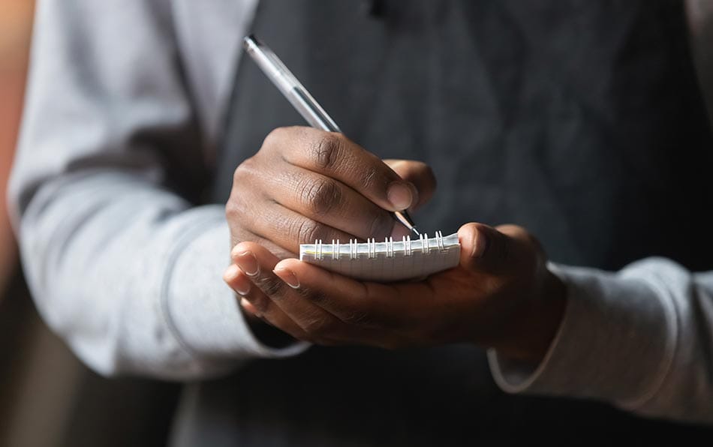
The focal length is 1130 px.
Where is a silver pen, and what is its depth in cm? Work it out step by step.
Position in the image: (301, 99)
Opposite edges: (247, 36), (419, 234)
Size in pixels = sqrt((419 - 247)^2 + (234 - 36)^2) = 262 px
Physical size ≈ 13.0 cm
Distance from the camera = focal length * physical size / size in pixels = 1130 * 13.0 / 262 = 56.1 cm
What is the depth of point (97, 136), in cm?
75.5
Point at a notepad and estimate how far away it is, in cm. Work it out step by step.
Position in the image: (385, 257)
Opposite edges: (299, 259), (458, 256)
Size in pixels = sqrt((458 - 299)^2 + (259 - 256)^2) = 159 px
Physical size ≈ 6.9 cm
Distance from the camera = focal length * physical size / size in pixels = 1130 * 6.9 / 159 = 49.0 cm
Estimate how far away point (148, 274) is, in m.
0.653
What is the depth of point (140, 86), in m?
0.767
